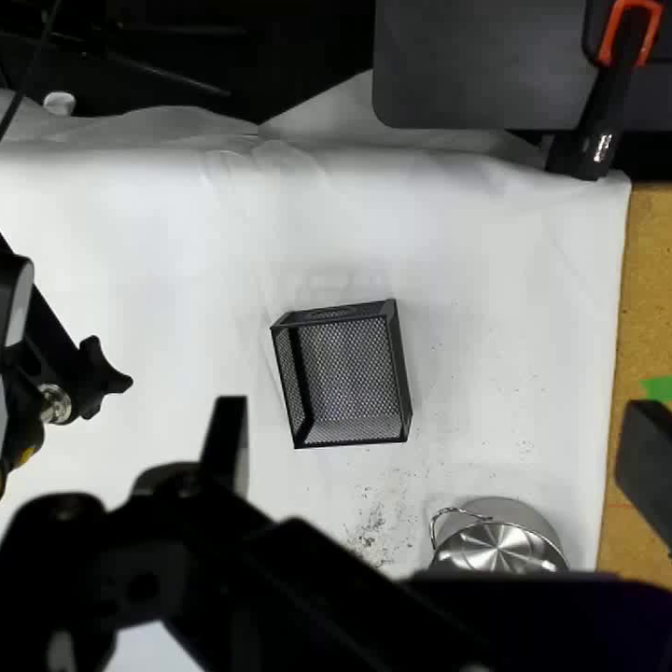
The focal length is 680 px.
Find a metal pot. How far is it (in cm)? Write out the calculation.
Position in the image: (494, 535)
Opposite edges: (430, 535), (557, 535)
Size in the image = 557 - 430 = 127 px
Physical size ~ 11.4 cm
Depth = focal length * physical size / size in the image = 680 * 11.4 / 127 = 61.0 cm
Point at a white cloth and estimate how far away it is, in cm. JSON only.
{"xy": [200, 222], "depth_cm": 63.7}
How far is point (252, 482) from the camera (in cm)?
70.0
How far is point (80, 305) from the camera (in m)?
0.69
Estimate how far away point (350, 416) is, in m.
0.65
